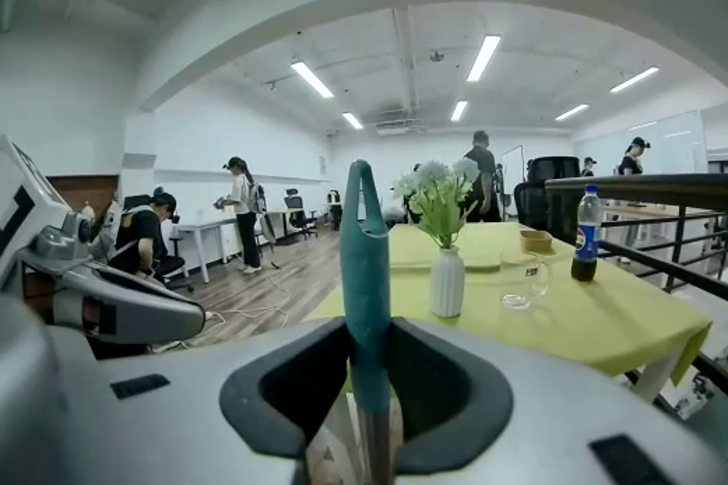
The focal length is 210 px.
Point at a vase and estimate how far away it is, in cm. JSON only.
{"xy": [447, 273], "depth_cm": 34.1}
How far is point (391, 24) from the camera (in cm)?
240.8
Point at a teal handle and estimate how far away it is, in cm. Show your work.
Pixel: (364, 241)
Endpoints: (342, 287), (388, 285)
Size in the image = √((388 − 342)² + (287 − 285)²) = 46 px
Physical size ≈ 2.0 cm
Depth = focal length × physical size ÷ size in the image = 210 × 2.0 ÷ 46 = 9.1 cm
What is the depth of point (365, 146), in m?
6.021
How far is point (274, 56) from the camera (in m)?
2.698
